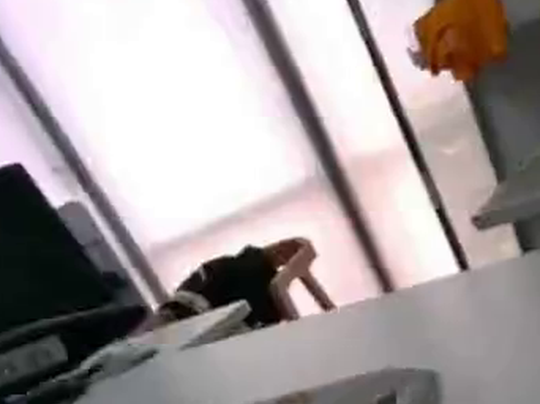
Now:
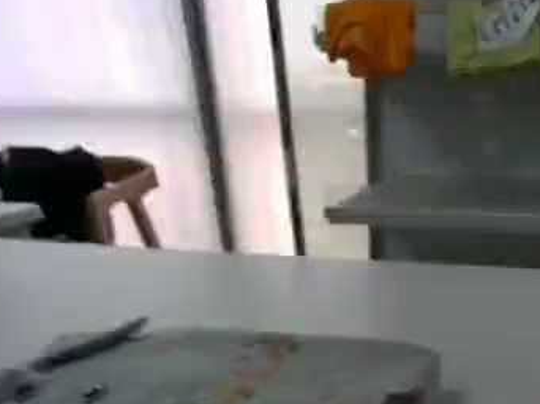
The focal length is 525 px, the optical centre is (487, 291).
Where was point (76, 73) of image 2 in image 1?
[227, 184]
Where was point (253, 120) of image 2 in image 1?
[373, 167]
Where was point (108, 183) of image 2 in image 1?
[280, 268]
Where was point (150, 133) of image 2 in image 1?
[296, 212]
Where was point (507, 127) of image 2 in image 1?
out of view
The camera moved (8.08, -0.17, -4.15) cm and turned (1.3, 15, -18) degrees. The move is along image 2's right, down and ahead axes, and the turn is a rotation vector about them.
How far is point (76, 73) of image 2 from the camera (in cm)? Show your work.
Match in image 1: (227, 184)
Lens distortion: too large to triangulate
Depth ~ 188.8 cm
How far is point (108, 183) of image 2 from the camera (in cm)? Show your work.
Match in image 1: (280, 268)
Lens distortion: too large to triangulate
Depth ~ 172.3 cm
